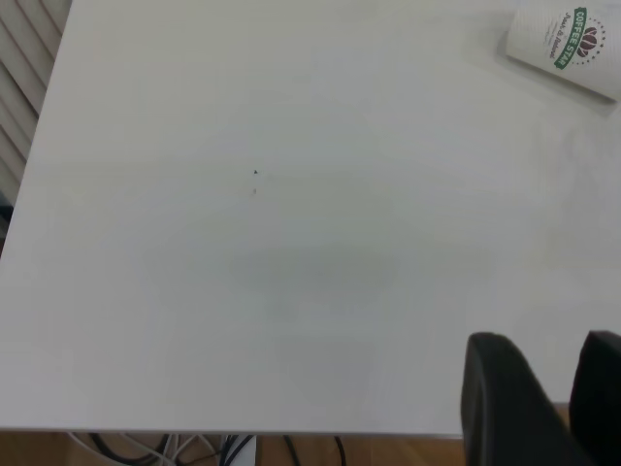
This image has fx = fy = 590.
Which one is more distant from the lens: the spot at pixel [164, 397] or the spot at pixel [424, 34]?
The spot at pixel [424, 34] is the farther one.
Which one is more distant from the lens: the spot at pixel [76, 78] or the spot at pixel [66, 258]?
The spot at pixel [76, 78] is the farther one.
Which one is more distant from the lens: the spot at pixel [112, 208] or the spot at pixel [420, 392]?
The spot at pixel [112, 208] is the farther one.
